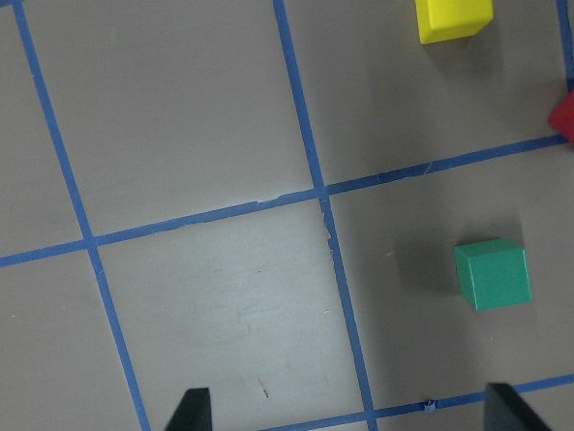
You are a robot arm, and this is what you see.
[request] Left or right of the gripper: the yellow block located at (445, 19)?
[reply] right
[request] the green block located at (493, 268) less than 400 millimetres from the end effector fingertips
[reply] yes
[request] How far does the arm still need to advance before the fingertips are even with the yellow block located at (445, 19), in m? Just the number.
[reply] 0.218
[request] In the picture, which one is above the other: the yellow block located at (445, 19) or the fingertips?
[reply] the yellow block located at (445, 19)
